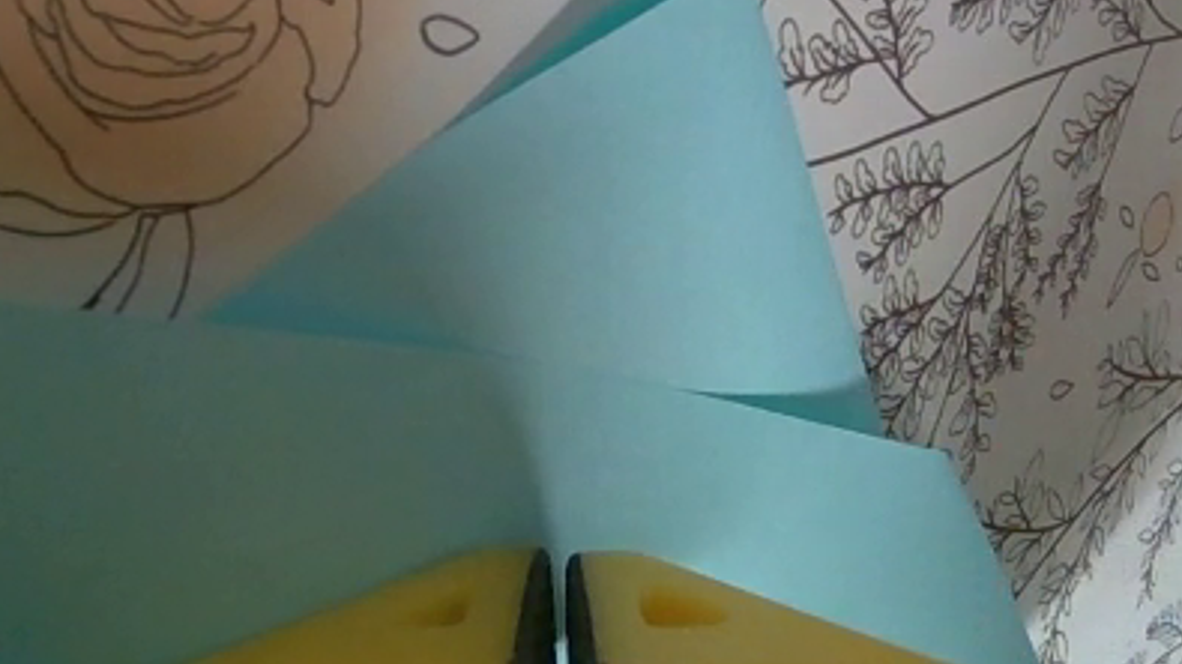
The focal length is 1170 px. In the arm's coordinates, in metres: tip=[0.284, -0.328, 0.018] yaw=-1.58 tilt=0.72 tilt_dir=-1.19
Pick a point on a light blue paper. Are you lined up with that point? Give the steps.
Light blue paper: at (115, 500)
Going straight down, the gripper lands at: (537, 589)
Gap right in the image ≈ -0.033 m
Gap up in the image ≈ 0.019 m
Image right, in the arm's axes = (cos(yaw), sin(yaw)) = (cos(-1.58), sin(-1.58)) = (-0.009, -1.000)
Image up, in the arm's axes = (-sin(yaw), cos(yaw)) = (1.000, -0.009)
Move = gap right * image right + gap up * image up = -0.033 * (-0.009, -1.000) + 0.019 * (1.000, -0.009) = (0.019, 0.033) m
Target = tip + move = (0.284, -0.328) + (0.019, 0.033) = (0.303, -0.295) m
Distance to move = sqrt(0.019^2 + 0.033^2) = 0.038 m
Lined up (within 0.02 m)? 0.038 >= 0.02, so no
